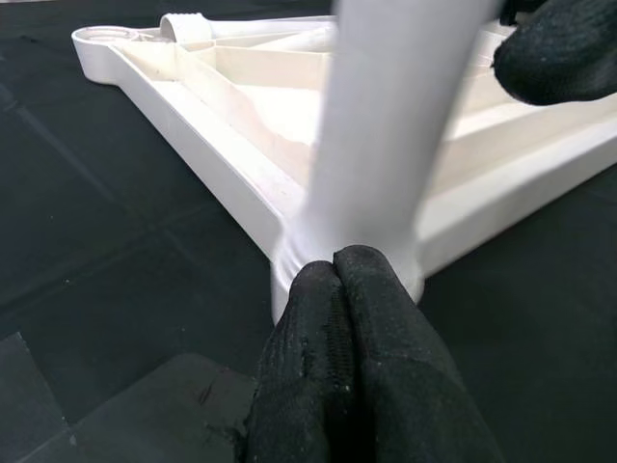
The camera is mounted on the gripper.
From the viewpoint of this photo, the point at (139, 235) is twenty-two centimetres away.
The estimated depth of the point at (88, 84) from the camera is thirty-four centimetres.
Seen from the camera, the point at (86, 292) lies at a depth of nineteen centimetres.
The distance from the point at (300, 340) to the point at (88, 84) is thirty-seven centimetres.
